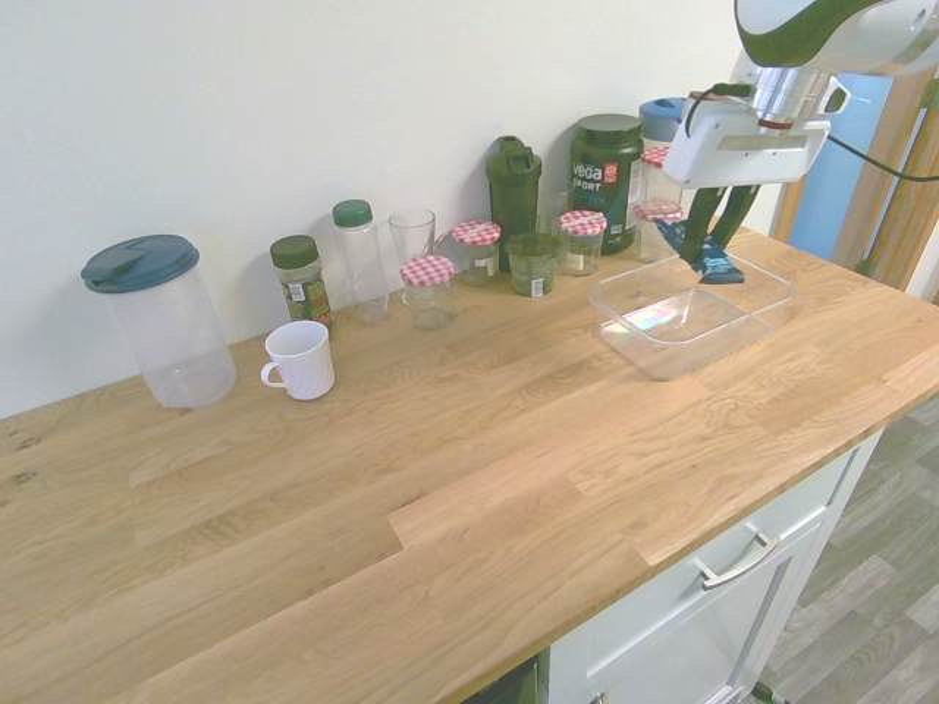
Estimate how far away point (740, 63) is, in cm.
55.4
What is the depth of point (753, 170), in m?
0.604
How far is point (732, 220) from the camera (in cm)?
65.3
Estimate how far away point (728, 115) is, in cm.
54.0
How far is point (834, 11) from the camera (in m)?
0.386
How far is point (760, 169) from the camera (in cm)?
60.8
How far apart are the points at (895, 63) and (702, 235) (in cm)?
22.8
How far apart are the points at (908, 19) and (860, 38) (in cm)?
3.4
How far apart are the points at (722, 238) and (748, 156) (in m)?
0.106
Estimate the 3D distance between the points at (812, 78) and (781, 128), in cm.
5.0
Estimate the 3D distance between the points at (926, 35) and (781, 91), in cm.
11.8
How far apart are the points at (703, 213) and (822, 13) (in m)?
0.253
